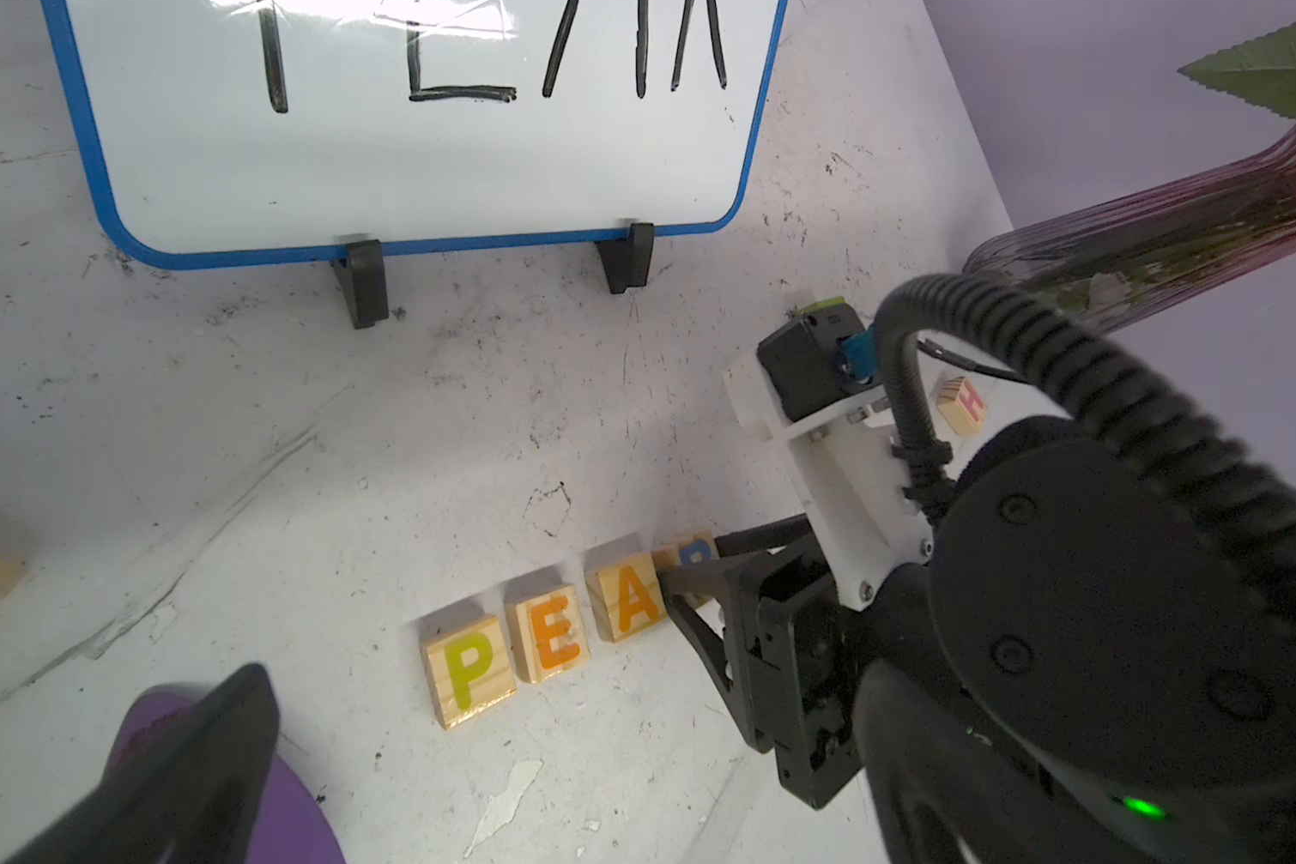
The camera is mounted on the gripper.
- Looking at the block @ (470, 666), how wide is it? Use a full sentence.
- The block @ (470, 666) is approximately 30 mm in width.
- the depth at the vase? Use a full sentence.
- The vase lies at roughly 413 mm from the camera.
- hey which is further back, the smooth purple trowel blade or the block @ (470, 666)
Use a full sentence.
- In terms of distance to the camera, between the smooth purple trowel blade and the block @ (470, 666) the larger belongs to the block.
